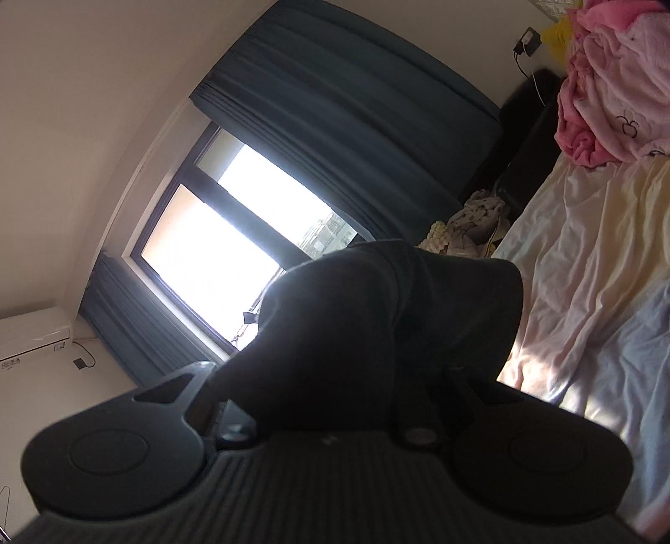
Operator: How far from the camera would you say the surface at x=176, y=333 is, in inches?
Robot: 77.2 in
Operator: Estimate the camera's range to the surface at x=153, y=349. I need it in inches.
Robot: 77.8 in
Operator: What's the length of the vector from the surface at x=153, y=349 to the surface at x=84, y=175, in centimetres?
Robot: 131.4 cm
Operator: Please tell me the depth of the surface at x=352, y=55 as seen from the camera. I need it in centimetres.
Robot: 161.9 cm
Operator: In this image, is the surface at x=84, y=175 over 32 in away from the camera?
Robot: yes
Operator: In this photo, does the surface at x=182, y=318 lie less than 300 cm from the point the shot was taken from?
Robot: yes
